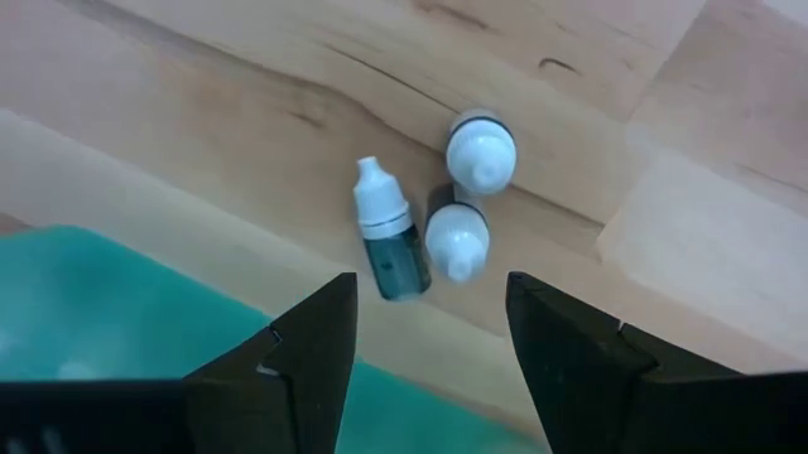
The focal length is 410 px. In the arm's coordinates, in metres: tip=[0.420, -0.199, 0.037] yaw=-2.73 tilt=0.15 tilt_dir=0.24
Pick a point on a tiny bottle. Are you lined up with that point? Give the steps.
Tiny bottle: at (458, 238)
Spot straight below the gripper: (441, 290)
Gap right in the picture ≈ 0.005 m
Gap up in the picture ≈ 0.015 m
Picture right, in the arm's axes = (cos(yaw), sin(yaw)) = (cos(-2.73), sin(-2.73)) = (-0.916, -0.400)
Picture up, in the arm's axes = (-sin(yaw), cos(yaw)) = (0.400, -0.916)
Move = gap right × picture right + gap up × picture up = 0.005 × (-0.916, -0.400) + 0.015 × (0.400, -0.916) = (0.001, -0.016) m
Goal = tip + move = (0.420, -0.199) + (0.001, -0.016) = (0.421, -0.215) m
Length of the move = √(0.001² + (-0.016)²) = 0.016 m
Lined up (within 0.02 m)? 0.016 < 0.02, so yes
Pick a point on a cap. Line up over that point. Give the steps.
Cap: at (383, 207)
Spot straight below the gripper: (441, 290)
Gap right in the picture ≈ -0.019 m
Gap up in the picture ≈ 0.016 m
Picture right, in the arm's axes = (cos(yaw), sin(yaw)) = (cos(-2.73), sin(-2.73)) = (-0.916, -0.400)
Picture up, in the arm's axes = (-sin(yaw), cos(yaw)) = (0.400, -0.916)
Move = gap right × picture right + gap up × picture up = -0.019 × (-0.916, -0.400) + 0.016 × (0.400, -0.916) = (0.024, -0.007) m
Goal = tip + move = (0.420, -0.199) + (0.024, -0.007) = (0.444, -0.206) m
Length of the move = √(0.024² + (-0.007)²) = 0.025 m
Already lined up (within 0.02 m)? 0.025 ≥ 0.02, so no
